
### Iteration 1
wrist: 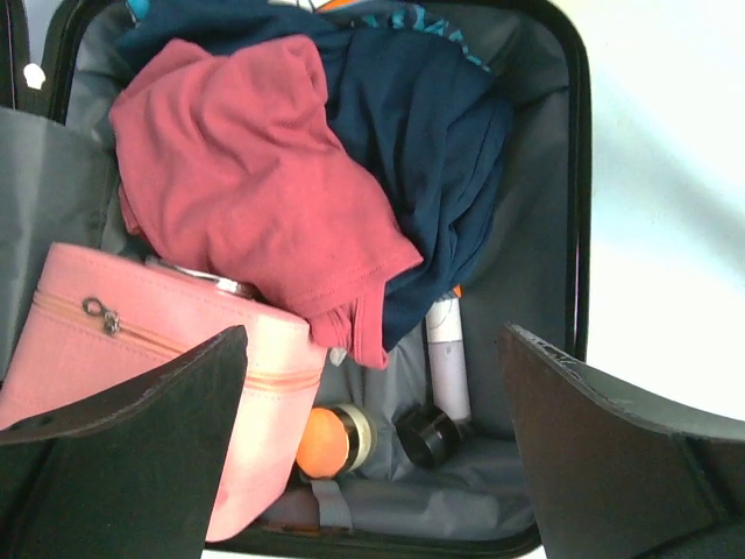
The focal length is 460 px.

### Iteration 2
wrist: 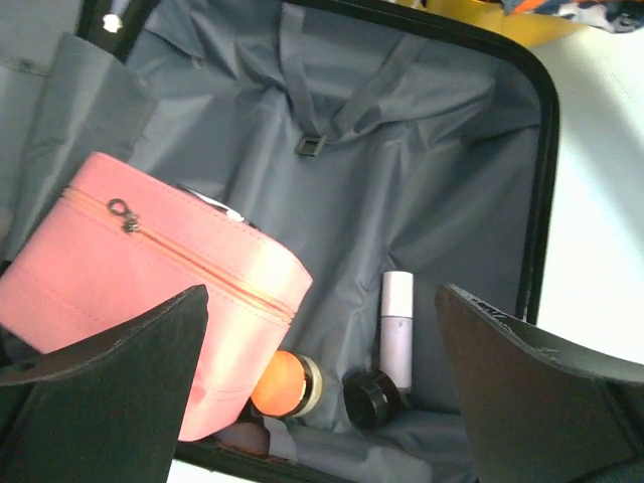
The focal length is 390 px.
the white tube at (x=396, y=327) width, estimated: 30 mm.

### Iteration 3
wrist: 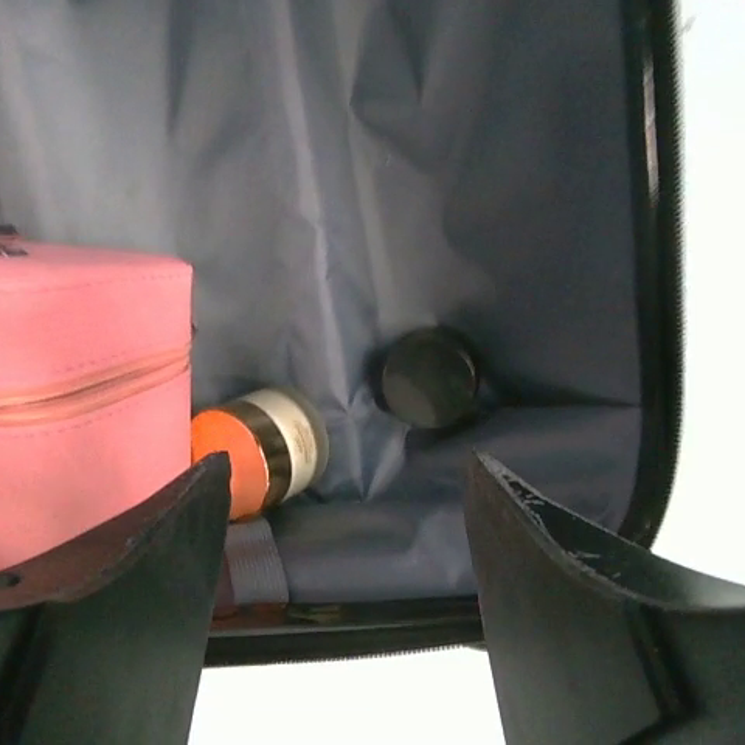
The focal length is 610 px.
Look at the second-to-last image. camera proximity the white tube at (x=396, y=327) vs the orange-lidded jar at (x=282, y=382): The orange-lidded jar.
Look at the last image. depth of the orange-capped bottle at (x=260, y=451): 268 mm.
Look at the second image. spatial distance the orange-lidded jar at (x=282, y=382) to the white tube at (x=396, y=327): 123 mm.
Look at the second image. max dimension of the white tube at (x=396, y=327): 109 mm.
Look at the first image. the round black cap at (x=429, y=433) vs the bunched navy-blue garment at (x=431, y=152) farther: The round black cap.
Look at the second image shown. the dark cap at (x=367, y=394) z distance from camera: 345 mm.
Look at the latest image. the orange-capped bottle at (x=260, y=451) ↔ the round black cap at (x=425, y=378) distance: 84 mm.
